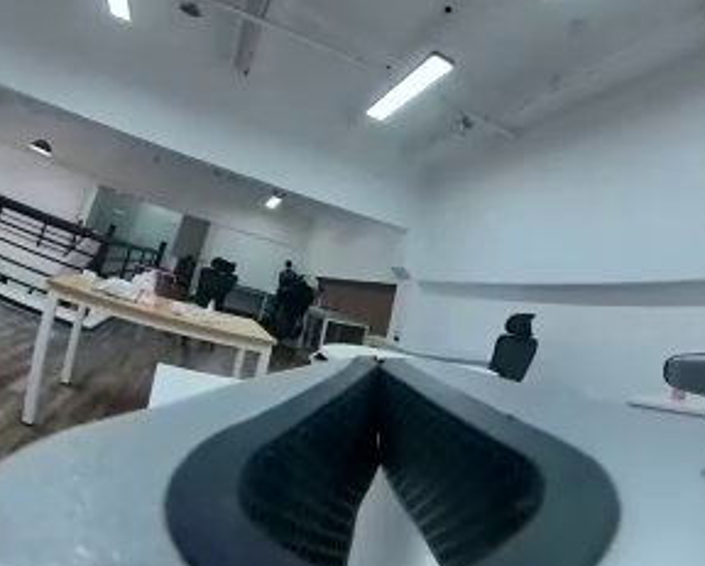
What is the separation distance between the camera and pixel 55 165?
4.500 metres

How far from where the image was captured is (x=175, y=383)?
764 millimetres

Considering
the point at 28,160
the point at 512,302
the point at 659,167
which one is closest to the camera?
the point at 659,167

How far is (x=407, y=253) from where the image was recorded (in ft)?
15.833

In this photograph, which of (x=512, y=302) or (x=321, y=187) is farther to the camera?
(x=321, y=187)

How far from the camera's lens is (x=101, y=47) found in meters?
3.174

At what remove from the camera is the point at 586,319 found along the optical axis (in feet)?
8.619

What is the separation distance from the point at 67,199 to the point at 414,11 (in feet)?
17.468

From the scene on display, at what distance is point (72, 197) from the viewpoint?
183.05 inches

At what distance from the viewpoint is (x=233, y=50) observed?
130.47 inches

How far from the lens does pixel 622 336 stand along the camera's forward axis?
2.336 meters

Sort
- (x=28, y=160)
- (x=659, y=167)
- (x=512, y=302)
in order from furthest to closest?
1. (x=28, y=160)
2. (x=512, y=302)
3. (x=659, y=167)

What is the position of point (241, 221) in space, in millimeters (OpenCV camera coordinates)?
(-1751, -911, 5633)

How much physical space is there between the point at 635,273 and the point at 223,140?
4102 millimetres

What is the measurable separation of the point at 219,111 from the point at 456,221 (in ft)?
9.931

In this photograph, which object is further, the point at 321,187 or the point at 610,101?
the point at 321,187

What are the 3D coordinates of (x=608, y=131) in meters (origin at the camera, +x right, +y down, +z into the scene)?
(2.099, -1.133, 2.436)

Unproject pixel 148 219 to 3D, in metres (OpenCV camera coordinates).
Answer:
(-3.053, -0.827, 5.107)

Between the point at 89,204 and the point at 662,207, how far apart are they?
6.648 metres

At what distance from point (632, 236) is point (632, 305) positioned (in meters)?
0.490

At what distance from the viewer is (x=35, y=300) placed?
3.046 meters

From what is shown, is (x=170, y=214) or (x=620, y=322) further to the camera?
(x=170, y=214)

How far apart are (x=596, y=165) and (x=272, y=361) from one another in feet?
14.197
